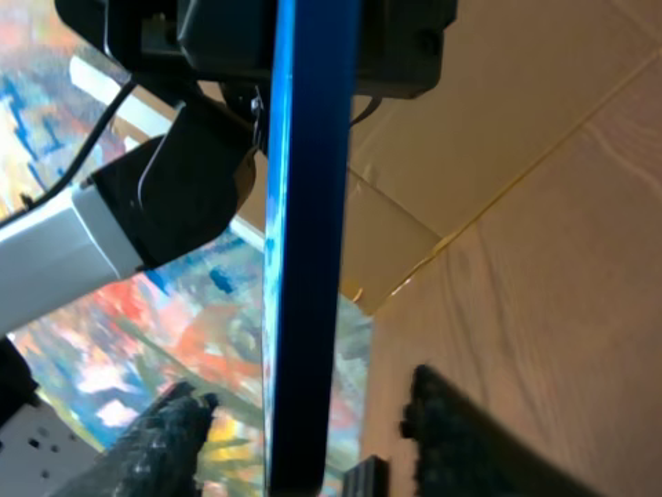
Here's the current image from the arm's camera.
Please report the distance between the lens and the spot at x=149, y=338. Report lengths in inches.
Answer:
41 inches.
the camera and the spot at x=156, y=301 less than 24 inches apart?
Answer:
No.
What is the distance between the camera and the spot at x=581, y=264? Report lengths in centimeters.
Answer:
49 centimeters.
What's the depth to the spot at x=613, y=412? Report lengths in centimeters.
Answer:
36 centimeters.
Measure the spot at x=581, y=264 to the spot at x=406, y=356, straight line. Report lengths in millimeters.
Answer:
272 millimeters.
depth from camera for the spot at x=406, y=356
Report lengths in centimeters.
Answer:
67 centimeters.
